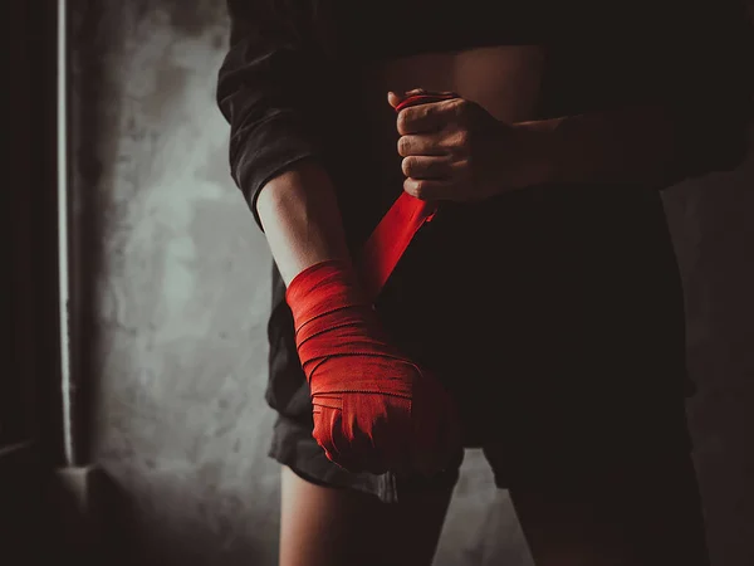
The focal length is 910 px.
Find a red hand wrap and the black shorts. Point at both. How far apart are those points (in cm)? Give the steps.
Red hand wrap: pixel (365, 360), depth: about 81.1 cm
Black shorts: pixel (524, 338), depth: about 91.5 cm
Gap in the image plane: about 15.9 cm
Depth gap = 91.5 - 81.1 = 10.4 cm
Straight-line distance = sqrt(gap in the image plane^2 + depth gap^2) = sqrt(15.9^2 + 10.4^2) = 19.0 cm
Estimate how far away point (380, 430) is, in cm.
78.3
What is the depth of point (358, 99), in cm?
96.9
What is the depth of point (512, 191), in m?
0.917
